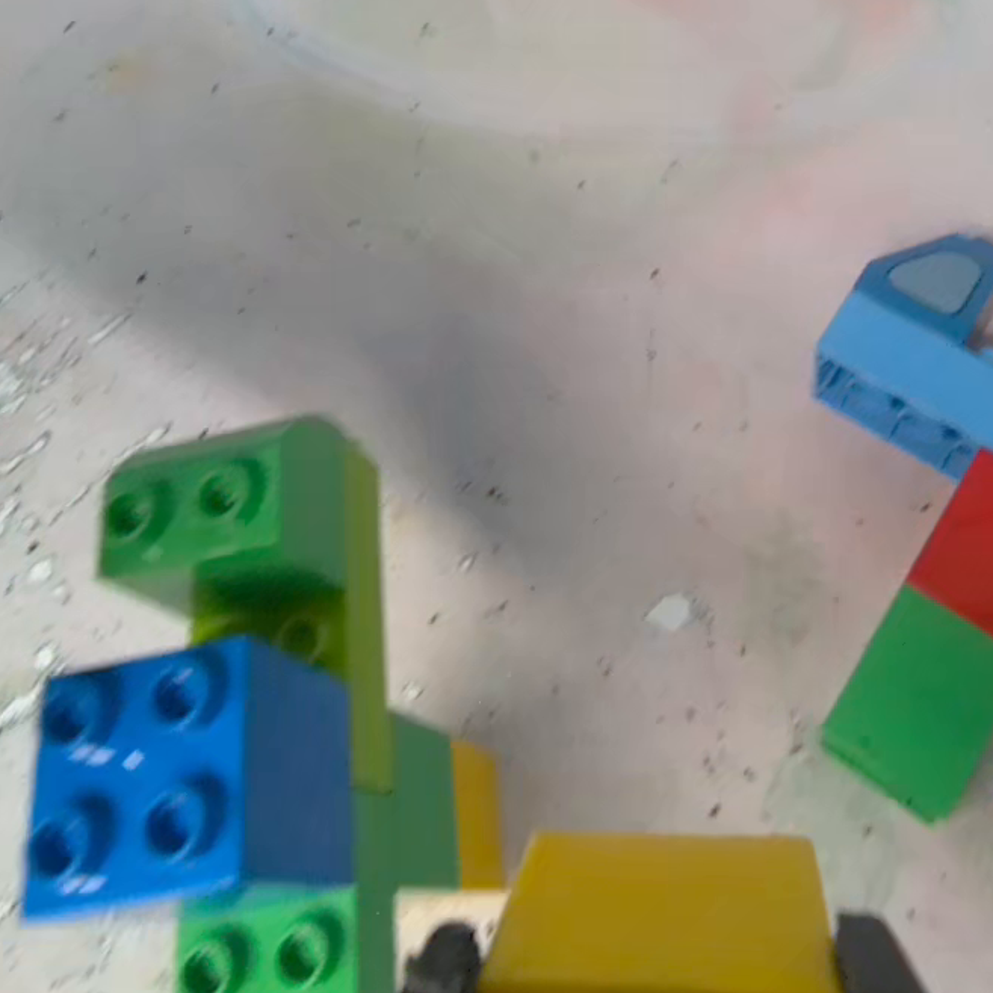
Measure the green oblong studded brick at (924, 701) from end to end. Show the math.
Physical span ~ 4.1 cm
Edges: (876, 787), (969, 624)
Apparent span = sqrt((969 - 876)**2 + (787 - 624)**2) = 188 px
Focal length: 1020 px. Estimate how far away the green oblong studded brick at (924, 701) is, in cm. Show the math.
Depth = focal length * physical span / apparent span = 1020 * 4.1 / 188 = 22.2 cm
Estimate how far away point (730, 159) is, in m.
0.342
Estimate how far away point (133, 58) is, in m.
0.403
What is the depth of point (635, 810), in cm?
26.3
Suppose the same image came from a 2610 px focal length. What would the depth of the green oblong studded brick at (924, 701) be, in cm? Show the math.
Depth = focal length * physical span / apparent span = 2610 * 4.1 / 188 = 56.9 cm
